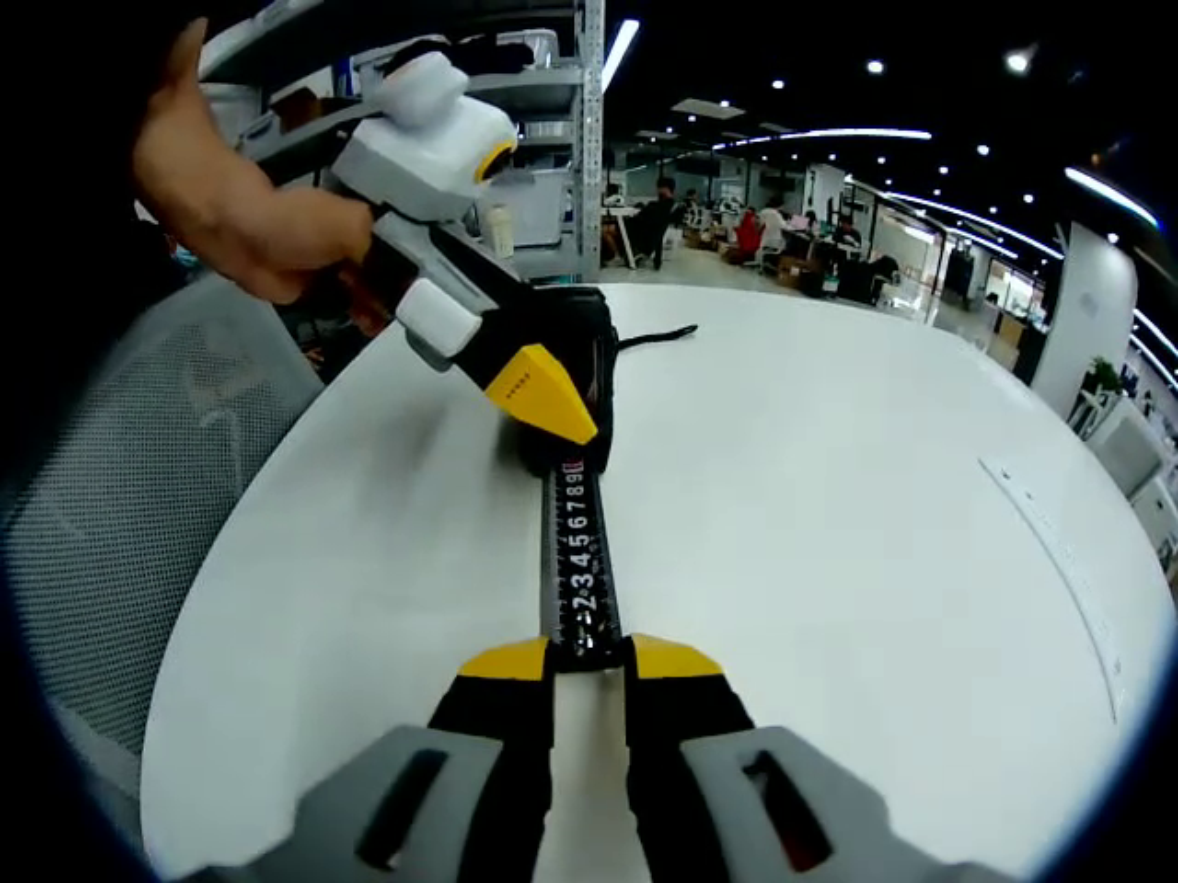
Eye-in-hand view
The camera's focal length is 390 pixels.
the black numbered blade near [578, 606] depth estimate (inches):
5.0
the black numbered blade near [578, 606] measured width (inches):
1.0
